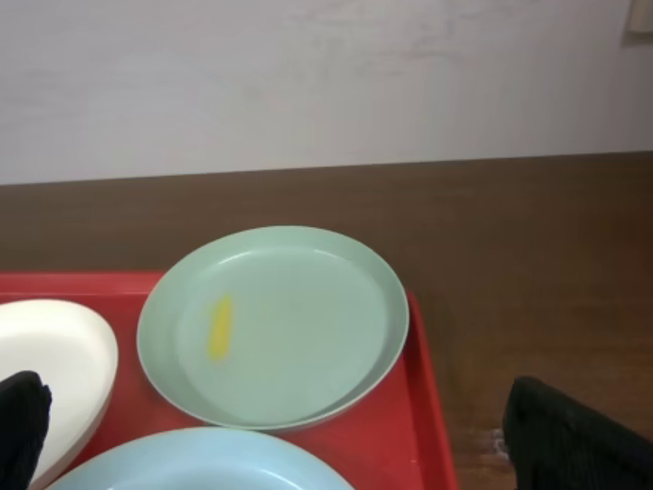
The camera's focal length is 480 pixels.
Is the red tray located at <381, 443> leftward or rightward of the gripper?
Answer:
Right.
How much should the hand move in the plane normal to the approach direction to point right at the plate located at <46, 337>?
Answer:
Left: 17.3 cm, down: 15.7 cm.
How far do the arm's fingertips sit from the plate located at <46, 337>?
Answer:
Approximately 32.0 cm.
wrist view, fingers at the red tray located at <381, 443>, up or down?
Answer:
Down.
